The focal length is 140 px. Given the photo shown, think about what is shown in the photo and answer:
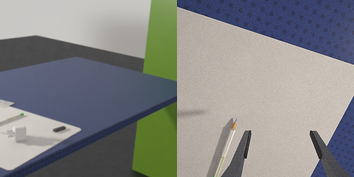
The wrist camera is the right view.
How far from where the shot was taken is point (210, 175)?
0.875 feet

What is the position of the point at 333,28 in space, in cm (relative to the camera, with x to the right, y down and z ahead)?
(8.9, -7.9, 18.9)

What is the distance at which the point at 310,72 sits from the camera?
0.677 feet

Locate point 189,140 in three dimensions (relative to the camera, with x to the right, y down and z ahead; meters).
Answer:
(-0.124, 0.084, 0.240)

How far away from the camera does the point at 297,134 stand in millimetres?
241

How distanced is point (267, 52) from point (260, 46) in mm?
12

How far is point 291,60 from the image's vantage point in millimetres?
200

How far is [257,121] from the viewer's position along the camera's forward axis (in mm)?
231

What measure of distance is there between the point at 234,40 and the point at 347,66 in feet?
0.527

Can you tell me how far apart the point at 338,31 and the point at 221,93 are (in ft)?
0.602

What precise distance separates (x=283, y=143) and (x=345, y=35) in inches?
7.43

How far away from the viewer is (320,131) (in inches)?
9.45

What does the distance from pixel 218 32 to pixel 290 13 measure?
9.4 centimetres

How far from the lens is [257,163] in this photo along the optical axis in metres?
0.260

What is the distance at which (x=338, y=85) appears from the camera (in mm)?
213

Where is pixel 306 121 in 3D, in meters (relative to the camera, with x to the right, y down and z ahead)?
(0.067, 0.053, 0.233)

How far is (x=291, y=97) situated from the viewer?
0.218 metres

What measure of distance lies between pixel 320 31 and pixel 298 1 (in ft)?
0.155
